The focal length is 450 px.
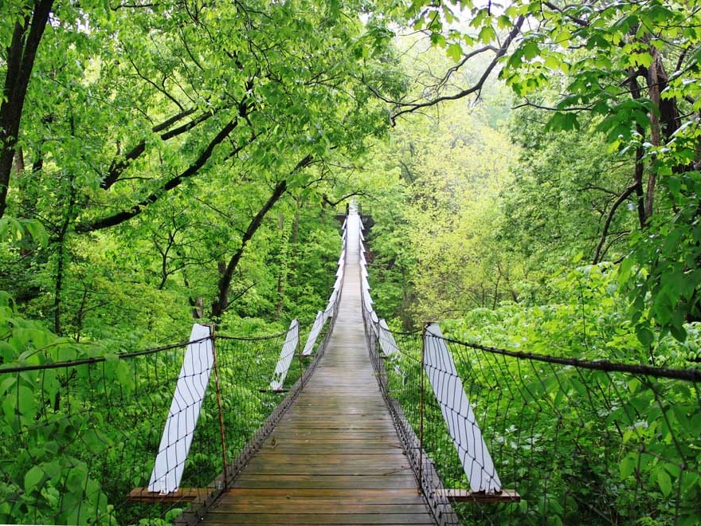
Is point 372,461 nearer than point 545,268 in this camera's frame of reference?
Yes

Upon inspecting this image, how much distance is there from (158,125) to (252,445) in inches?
253

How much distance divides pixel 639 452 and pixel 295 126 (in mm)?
3433

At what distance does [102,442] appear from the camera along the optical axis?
4.82 feet

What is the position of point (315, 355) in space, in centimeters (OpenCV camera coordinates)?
(-65, 173, 849)

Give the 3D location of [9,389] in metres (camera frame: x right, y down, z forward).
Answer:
(-0.97, 0.36, 1.30)

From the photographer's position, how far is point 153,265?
354 inches

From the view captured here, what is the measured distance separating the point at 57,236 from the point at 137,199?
1.18 meters

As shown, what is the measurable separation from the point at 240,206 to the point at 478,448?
24.3 feet

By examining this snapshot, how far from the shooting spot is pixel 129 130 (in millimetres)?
5396

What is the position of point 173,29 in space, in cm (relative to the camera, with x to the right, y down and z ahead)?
(-193, -255, 496)

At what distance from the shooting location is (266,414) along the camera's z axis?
210 inches

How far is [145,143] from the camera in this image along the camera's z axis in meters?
5.51

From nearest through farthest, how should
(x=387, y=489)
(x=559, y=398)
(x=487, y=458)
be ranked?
(x=559, y=398)
(x=487, y=458)
(x=387, y=489)

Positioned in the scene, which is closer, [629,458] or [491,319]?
[629,458]

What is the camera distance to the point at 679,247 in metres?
1.99

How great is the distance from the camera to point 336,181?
10627mm

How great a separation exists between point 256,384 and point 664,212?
17.4ft

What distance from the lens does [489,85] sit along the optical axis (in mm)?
33164

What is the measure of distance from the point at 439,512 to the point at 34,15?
4356mm

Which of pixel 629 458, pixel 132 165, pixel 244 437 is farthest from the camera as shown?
pixel 132 165

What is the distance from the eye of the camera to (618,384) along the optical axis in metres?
3.32

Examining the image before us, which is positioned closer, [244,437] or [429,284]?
[244,437]
